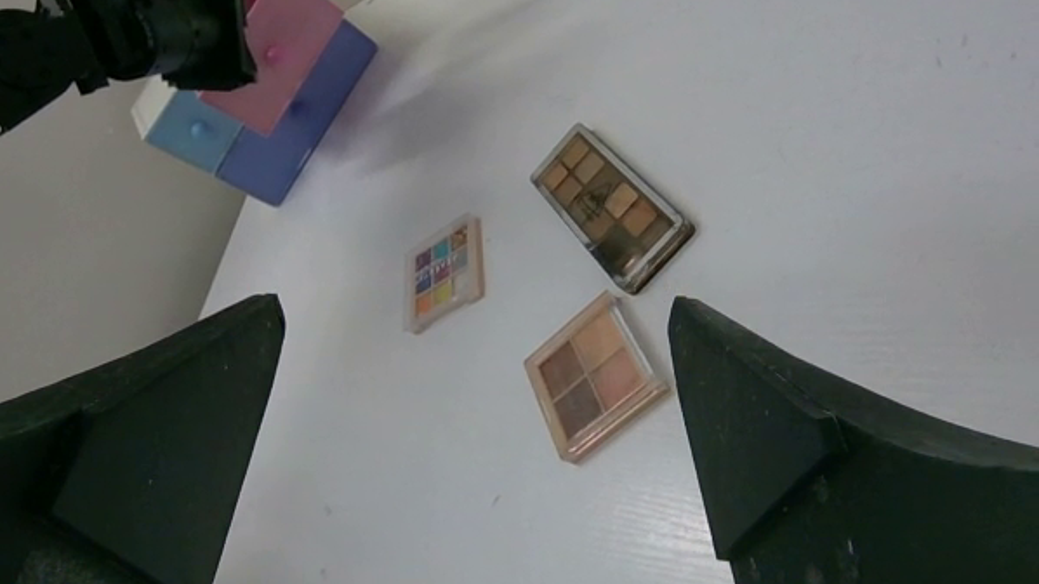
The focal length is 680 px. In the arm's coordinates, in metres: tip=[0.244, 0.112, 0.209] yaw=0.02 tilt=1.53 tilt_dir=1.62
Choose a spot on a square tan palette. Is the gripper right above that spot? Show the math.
Square tan palette: pixel (593, 379)
Spot straight below the gripper: (841, 500)
Error right in the image ≈ -0.104 m
Error up in the image ≈ 0.080 m
Image right, in the arm's axes = (cos(yaw), sin(yaw)) = (cos(0.02), sin(0.02)) = (1.000, 0.020)
Image up, in the arm's axes = (-sin(yaw), cos(yaw)) = (-0.020, 1.000)
Move = error right × image right + error up × image up = -0.104 × (1.000, 0.020) + 0.080 × (-0.020, 1.000) = (-0.106, 0.078) m
New position = tip + move = (0.244, 0.112) + (-0.106, 0.078) = (0.138, 0.190) m
Distance to move = √((-0.106)² + 0.078²) = 0.132 m
Lined up (within 0.02 m)? 0.132 ≥ 0.02, so no
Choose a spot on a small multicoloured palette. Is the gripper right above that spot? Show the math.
Small multicoloured palette: pixel (445, 265)
Spot straight below the gripper: (841, 500)
Error right in the image ≈ -0.225 m
Error up in the image ≈ 0.208 m
Image right, in the arm's axes = (cos(yaw), sin(yaw)) = (cos(0.02), sin(0.02)) = (1.000, 0.020)
Image up, in the arm's axes = (-sin(yaw), cos(yaw)) = (-0.020, 1.000)
Move = error right × image right + error up × image up = -0.225 × (1.000, 0.020) + 0.208 × (-0.020, 1.000) = (-0.229, 0.203) m
New position = tip + move = (0.244, 0.112) + (-0.229, 0.203) = (0.015, 0.315) m
Distance to move = √((-0.229)² + 0.203²) = 0.306 m
Lined up (within 0.02 m)? 0.306 ≥ 0.02, so no
